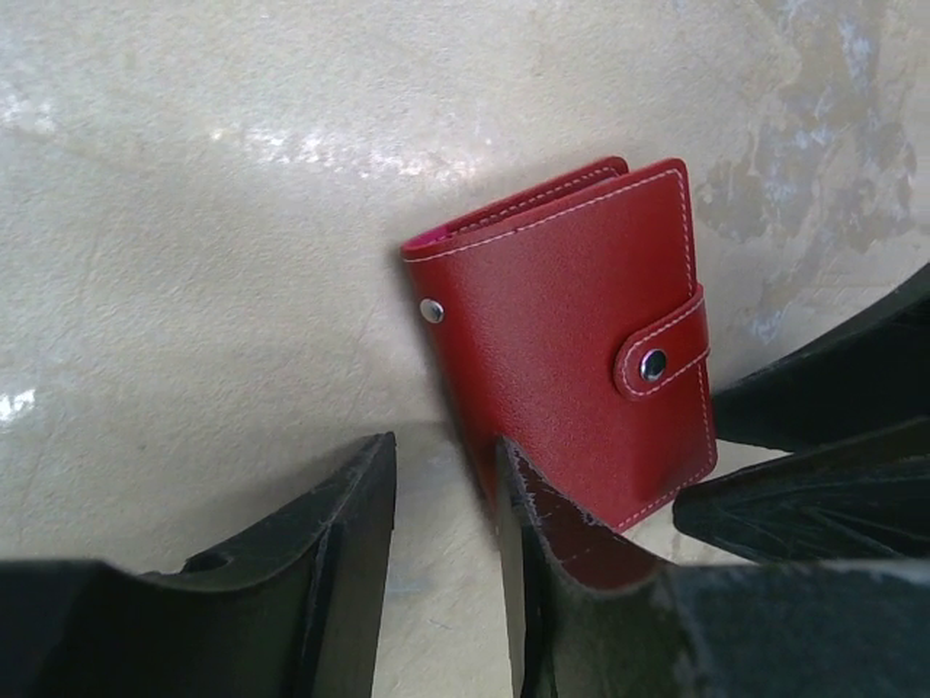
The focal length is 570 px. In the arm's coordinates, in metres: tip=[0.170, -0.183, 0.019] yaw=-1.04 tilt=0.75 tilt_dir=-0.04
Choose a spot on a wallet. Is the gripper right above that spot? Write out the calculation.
Wallet: pixel (560, 297)
Going straight down, the gripper lands at: (428, 435)
Error right in the picture ≈ 0.028 m
Error up in the picture ≈ 0.039 m
Picture right, in the arm's axes = (cos(yaw), sin(yaw)) = (cos(-1.04), sin(-1.04)) = (0.506, -0.862)
Picture up, in the arm's axes = (-sin(yaw), cos(yaw)) = (0.862, 0.506)
Move = error right × picture right + error up × picture up = 0.028 × (0.506, -0.862) + 0.039 × (0.862, 0.506) = (0.048, -0.004) m
Target = tip + move = (0.170, -0.183) + (0.048, -0.004) = (0.218, -0.187) m
Distance to move = √(0.048² + (-0.004)²) = 0.048 m
Lined up (within 0.02 m)? 0.048 ≥ 0.02, so no
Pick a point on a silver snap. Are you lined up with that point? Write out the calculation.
Silver snap: pixel (430, 311)
Going straight down, the gripper lands at: (428, 435)
Error right in the picture ≈ -0.004 m
Error up in the picture ≈ 0.036 m
Picture right, in the arm's axes = (cos(yaw), sin(yaw)) = (cos(-1.04), sin(-1.04)) = (0.506, -0.862)
Picture up, in the arm's axes = (-sin(yaw), cos(yaw)) = (0.862, 0.506)
Move = error right × picture right + error up × picture up = -0.004 × (0.506, -0.862) + 0.036 × (0.862, 0.506) = (0.029, 0.022) m
Target = tip + move = (0.170, -0.183) + (0.029, 0.022) = (0.199, -0.161) m
Distance to move = √(0.029² + 0.022²) = 0.036 m
Lined up (within 0.02 m)? 0.036 ≥ 0.02, so no
